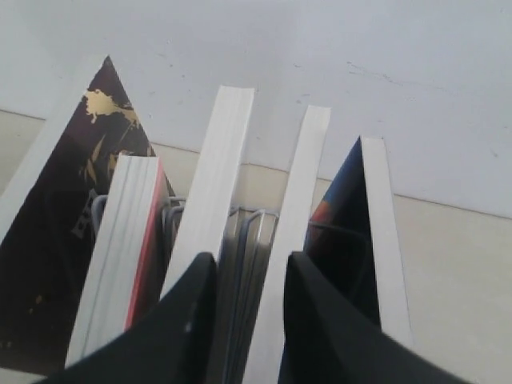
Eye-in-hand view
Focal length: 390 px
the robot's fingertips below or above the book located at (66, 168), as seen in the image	below
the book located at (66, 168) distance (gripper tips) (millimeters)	116
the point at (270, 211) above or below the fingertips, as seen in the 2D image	above
